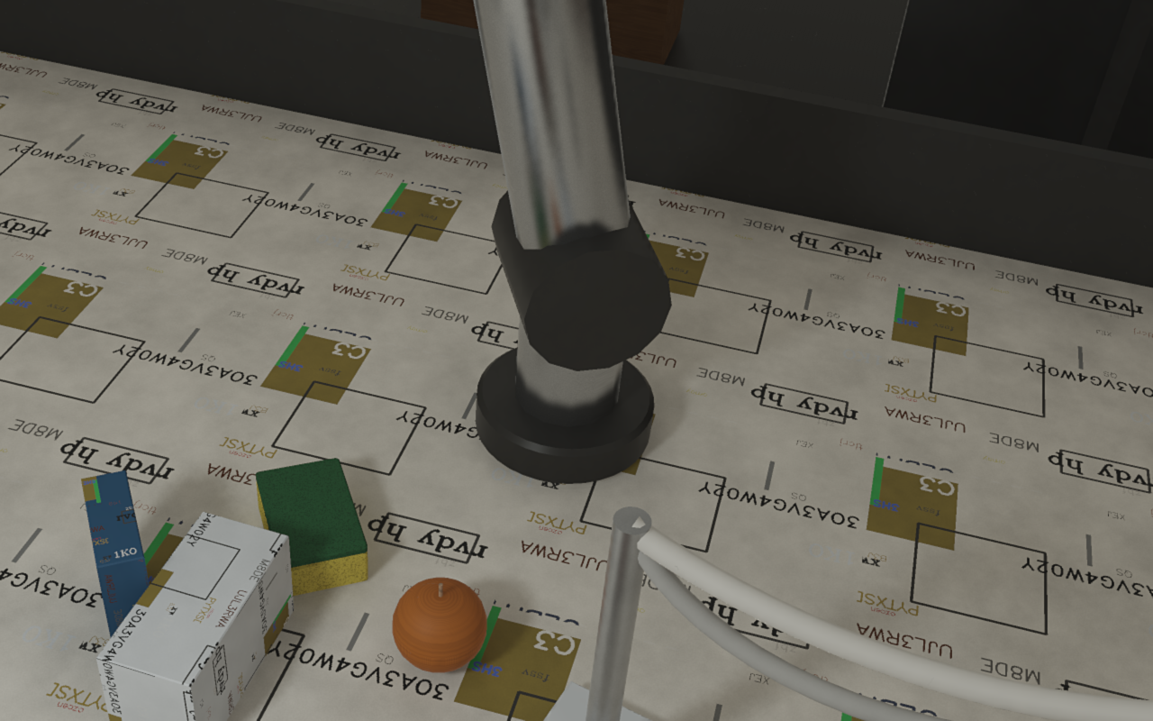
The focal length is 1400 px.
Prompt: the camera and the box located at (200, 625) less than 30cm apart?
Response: No.

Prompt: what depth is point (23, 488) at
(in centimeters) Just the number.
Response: 98.1

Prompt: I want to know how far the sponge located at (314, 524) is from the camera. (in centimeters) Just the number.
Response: 92.9

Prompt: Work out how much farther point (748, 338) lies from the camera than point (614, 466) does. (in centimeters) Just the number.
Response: 15.5

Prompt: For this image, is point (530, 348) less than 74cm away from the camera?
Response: No.

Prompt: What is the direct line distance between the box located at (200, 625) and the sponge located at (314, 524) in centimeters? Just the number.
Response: 13.5

